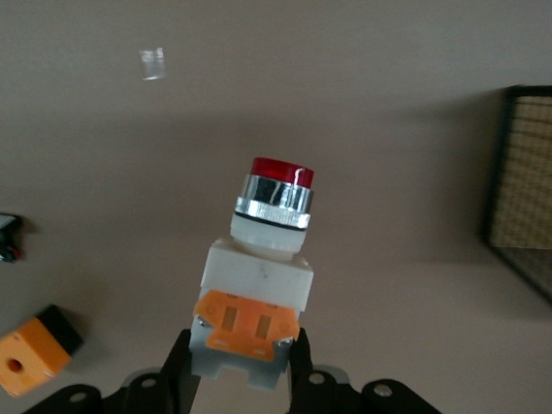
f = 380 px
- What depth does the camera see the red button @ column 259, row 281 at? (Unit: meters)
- That's 0.137 meters.
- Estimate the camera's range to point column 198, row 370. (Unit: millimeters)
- Its depth is about 143 millimeters.
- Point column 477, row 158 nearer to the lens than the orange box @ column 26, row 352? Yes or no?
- yes
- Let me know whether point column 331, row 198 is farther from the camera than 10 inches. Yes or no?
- yes
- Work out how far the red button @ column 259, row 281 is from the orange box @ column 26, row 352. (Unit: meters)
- Roughly 0.448 meters in a straight line.
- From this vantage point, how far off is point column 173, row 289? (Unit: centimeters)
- It's 47.0 centimeters away.
